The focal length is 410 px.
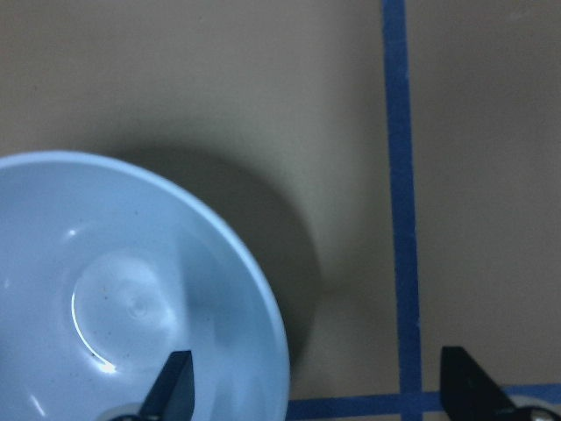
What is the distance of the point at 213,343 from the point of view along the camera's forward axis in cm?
17.2

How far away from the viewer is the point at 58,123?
17.3 cm

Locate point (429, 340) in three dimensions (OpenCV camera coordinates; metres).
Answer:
(0.066, 0.058, 0.182)

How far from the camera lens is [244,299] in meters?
0.162

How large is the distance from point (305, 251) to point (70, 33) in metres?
0.134

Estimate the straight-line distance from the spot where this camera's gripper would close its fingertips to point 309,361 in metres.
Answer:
0.026

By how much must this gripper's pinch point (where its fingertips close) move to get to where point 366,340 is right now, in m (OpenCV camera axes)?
(0.025, 0.000, 0.022)

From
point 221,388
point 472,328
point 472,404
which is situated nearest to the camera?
point 472,404

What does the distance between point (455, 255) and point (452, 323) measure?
0.031 meters

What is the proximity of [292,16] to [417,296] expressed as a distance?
0.426 feet

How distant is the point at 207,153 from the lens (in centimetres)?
17.3

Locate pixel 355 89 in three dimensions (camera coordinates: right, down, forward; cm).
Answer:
(3.0, -5.1, 16.9)

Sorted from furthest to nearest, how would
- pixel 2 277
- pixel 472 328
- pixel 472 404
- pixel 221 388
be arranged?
1. pixel 472 328
2. pixel 2 277
3. pixel 221 388
4. pixel 472 404

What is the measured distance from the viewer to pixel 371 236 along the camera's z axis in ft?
0.579

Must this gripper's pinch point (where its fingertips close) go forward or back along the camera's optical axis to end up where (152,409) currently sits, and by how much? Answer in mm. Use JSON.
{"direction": "back", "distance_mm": 54}

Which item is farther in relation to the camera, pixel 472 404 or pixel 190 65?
pixel 190 65

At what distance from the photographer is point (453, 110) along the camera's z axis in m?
0.171

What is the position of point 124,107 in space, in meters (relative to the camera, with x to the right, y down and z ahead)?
(-0.067, -0.044, 0.171)

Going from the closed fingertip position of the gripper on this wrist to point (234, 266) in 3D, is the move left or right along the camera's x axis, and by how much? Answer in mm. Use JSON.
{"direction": "left", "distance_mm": 32}

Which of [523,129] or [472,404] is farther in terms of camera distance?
[523,129]

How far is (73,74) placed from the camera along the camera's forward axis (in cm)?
17.0

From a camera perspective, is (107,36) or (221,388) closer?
(221,388)

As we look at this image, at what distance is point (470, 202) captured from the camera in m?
0.175

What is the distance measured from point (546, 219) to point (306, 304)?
0.364 feet

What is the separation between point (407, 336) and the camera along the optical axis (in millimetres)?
181

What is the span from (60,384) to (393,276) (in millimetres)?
150

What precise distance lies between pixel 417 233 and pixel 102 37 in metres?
0.157
